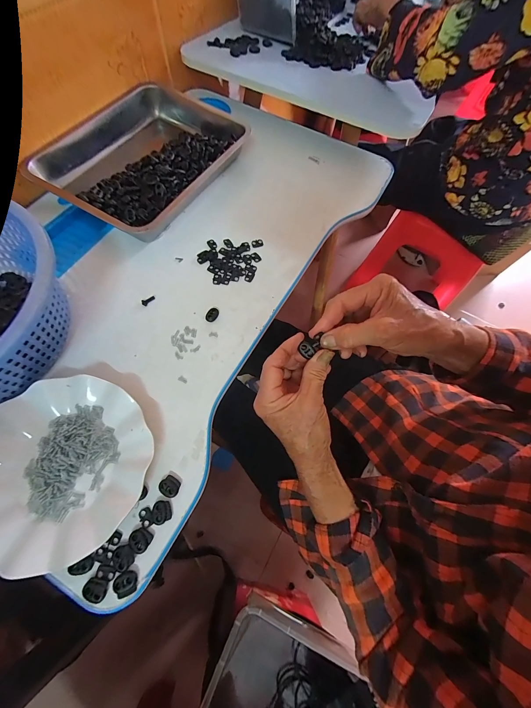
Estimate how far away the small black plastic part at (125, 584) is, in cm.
26.0
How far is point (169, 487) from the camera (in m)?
0.290
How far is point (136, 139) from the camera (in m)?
0.444
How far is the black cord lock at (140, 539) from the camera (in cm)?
27.5
